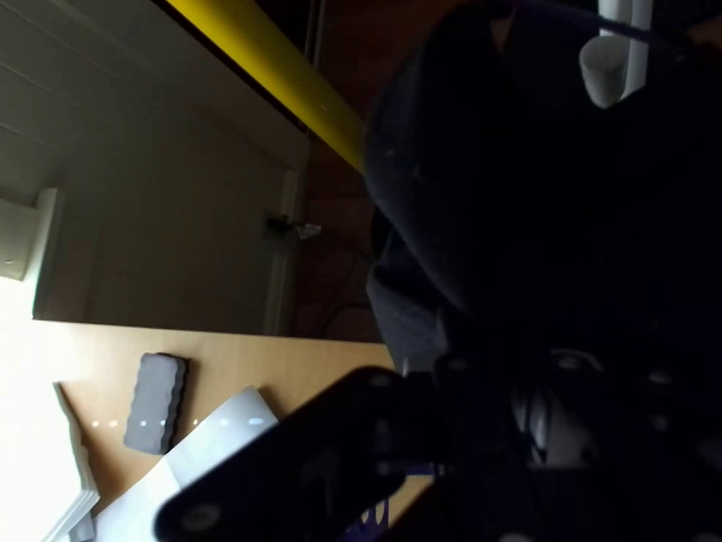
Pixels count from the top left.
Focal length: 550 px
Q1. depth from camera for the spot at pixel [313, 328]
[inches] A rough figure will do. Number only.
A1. 55

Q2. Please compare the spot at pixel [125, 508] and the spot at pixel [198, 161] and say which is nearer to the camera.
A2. spot at pixel [125, 508]

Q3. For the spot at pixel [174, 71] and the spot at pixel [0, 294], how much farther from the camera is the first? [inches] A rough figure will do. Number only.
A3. 10

